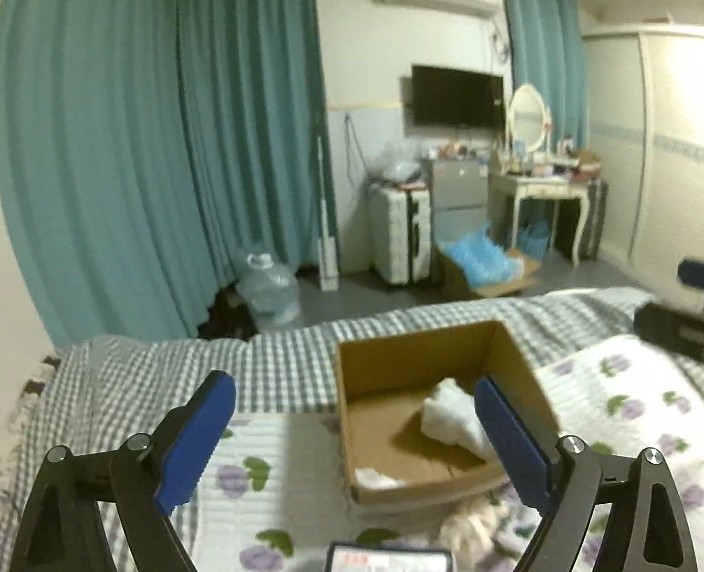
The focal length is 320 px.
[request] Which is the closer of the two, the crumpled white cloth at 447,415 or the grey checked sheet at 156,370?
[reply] crumpled white cloth
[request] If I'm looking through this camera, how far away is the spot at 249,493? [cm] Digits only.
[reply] 31.4
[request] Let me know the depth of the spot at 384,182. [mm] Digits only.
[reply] 1893
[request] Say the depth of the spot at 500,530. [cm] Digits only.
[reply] 22.9
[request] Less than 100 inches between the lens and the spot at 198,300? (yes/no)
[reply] Yes.
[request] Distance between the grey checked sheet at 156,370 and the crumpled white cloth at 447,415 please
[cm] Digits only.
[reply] 48.9
